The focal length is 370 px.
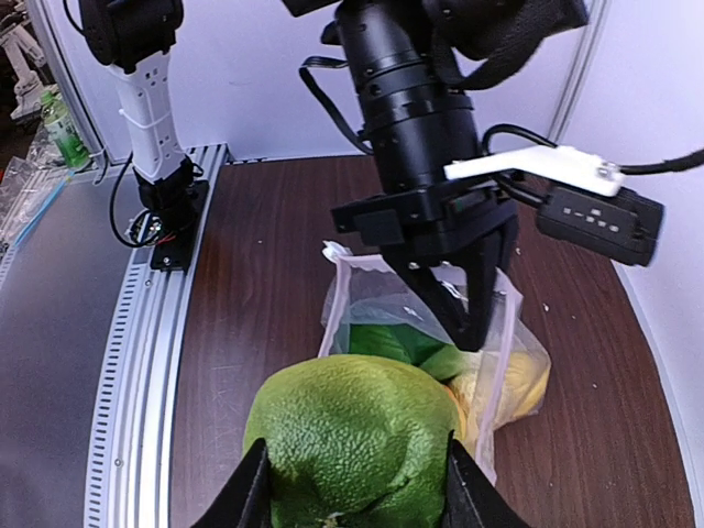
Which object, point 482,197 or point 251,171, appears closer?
point 482,197

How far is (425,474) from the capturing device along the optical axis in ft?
0.250

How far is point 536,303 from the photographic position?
511 mm

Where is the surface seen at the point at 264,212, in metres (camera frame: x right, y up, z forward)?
(-0.156, 0.082, 0.611)

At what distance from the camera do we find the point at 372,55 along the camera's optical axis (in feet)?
0.525

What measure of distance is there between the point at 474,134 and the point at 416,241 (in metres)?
0.065

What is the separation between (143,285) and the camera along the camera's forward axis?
1.706ft

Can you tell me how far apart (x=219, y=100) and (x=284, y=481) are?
0.723 meters

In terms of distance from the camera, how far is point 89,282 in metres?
0.521

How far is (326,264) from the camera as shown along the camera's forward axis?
1.804 feet

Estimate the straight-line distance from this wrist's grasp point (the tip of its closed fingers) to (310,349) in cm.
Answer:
38.8

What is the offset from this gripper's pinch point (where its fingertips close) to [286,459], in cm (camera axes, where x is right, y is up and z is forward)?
(-1.8, 0.8, -1.4)

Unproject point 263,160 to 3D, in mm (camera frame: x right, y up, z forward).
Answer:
(-184, 199, 698)

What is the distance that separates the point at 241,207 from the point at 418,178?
50.9 centimetres

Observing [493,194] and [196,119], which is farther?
[196,119]

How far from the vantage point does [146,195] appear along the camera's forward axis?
1.559 feet

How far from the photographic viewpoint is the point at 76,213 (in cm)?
61.5

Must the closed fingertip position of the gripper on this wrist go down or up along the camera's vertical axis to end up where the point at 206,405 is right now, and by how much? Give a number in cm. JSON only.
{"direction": "down", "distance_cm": 12.6}

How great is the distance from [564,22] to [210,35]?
62.5 centimetres

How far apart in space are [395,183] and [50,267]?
0.697 metres

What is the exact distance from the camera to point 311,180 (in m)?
0.657

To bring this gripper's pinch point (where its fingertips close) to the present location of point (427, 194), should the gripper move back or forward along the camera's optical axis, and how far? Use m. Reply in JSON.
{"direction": "forward", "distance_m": 0.049}

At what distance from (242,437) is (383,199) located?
1.215ft

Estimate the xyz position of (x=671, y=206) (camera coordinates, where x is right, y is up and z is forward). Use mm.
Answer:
(491, 87, 435)

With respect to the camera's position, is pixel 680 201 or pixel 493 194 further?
pixel 680 201

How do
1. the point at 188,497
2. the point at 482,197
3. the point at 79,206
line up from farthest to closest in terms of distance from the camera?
the point at 79,206 > the point at 188,497 > the point at 482,197

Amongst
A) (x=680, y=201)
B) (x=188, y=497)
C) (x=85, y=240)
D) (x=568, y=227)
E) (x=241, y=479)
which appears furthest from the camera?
(x=85, y=240)
